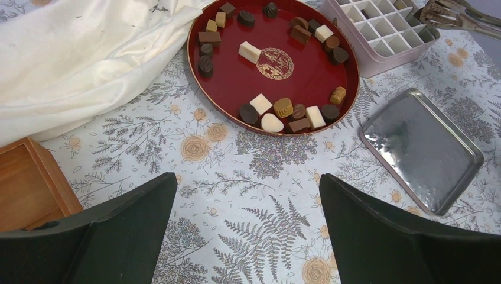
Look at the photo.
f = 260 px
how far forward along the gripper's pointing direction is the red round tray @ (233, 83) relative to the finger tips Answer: 26.1 centimetres
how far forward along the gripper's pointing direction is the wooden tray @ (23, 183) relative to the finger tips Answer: 7.5 centimetres
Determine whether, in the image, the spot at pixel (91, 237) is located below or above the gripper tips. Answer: below
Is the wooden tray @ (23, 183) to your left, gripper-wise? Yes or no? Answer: yes
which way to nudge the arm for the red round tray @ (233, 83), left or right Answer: left
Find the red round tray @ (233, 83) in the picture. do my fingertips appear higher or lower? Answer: lower
